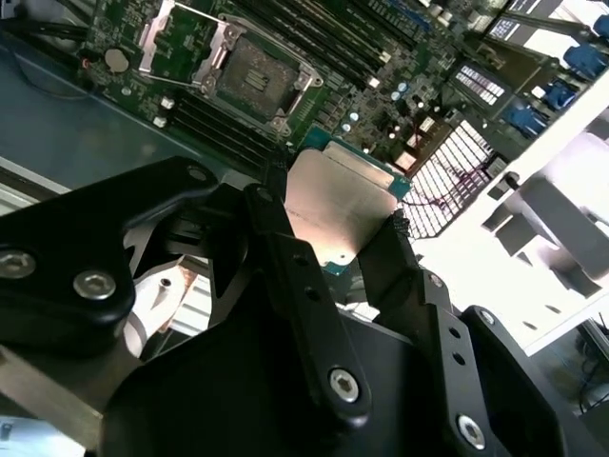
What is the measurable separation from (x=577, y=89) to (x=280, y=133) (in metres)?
0.233

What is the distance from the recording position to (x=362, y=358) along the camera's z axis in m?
0.078

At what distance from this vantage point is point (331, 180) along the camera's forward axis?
0.139 metres

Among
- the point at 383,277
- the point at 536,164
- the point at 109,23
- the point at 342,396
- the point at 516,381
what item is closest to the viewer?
the point at 342,396

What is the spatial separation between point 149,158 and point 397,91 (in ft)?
0.739

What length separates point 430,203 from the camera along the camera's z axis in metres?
0.290

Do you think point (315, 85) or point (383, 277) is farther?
point (315, 85)

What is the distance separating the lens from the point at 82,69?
33.5cm

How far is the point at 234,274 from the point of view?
0.101 meters

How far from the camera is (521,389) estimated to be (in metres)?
0.090

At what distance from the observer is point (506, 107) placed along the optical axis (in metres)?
0.239

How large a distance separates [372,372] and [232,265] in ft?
0.156

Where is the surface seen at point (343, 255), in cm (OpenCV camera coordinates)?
(1.7, 1.2, 15.6)

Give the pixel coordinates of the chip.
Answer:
(335,208)

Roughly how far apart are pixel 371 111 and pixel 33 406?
338 millimetres

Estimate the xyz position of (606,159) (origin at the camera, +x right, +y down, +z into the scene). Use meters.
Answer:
(0.311, -0.069, 0.382)

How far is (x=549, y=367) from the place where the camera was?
6.180ft

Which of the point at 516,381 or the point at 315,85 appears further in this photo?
the point at 315,85
